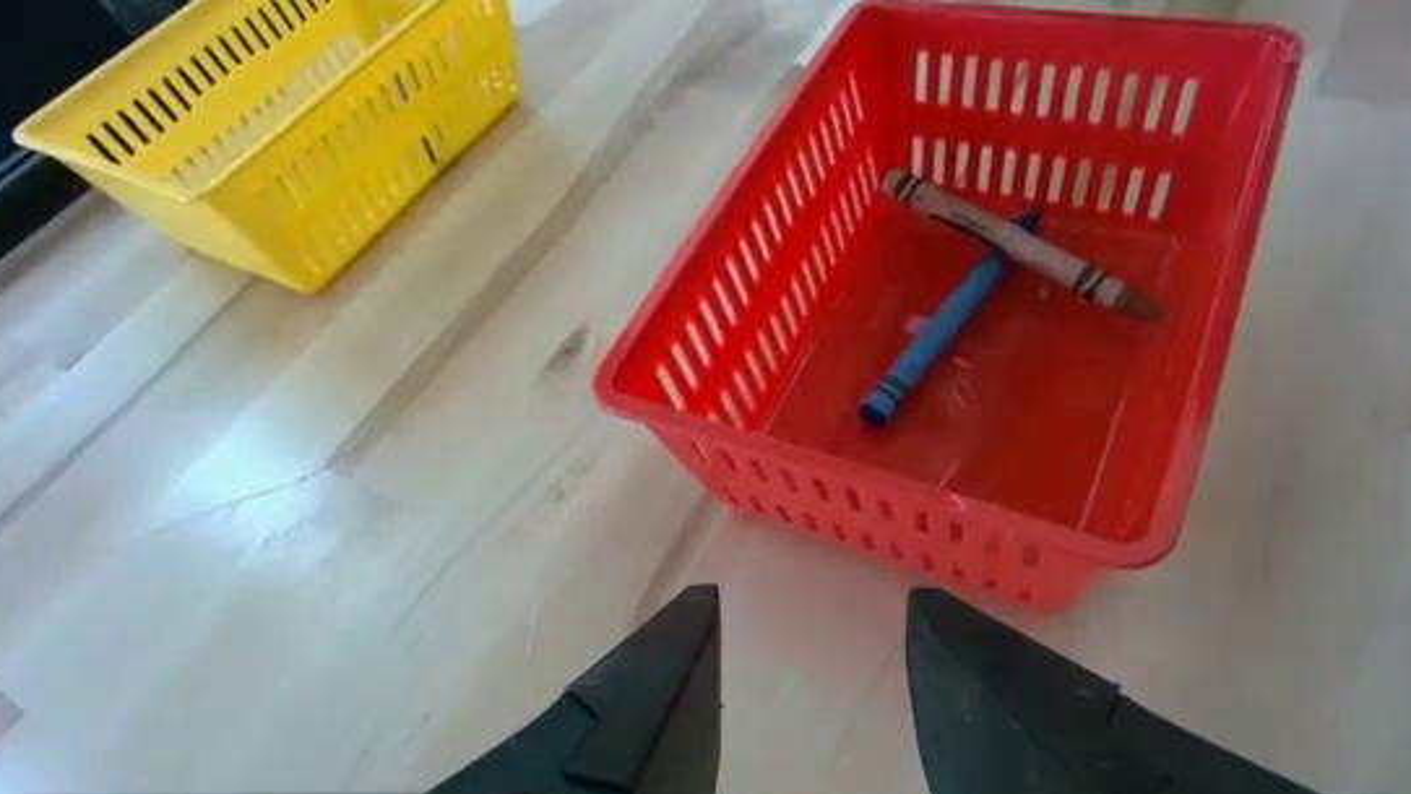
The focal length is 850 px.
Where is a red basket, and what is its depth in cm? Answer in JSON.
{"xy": [1105, 118], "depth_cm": 22.3}
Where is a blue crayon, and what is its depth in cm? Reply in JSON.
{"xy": [967, 300], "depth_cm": 22.8}
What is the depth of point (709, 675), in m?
0.085
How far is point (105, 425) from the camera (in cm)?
28.4
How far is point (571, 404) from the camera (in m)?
0.249
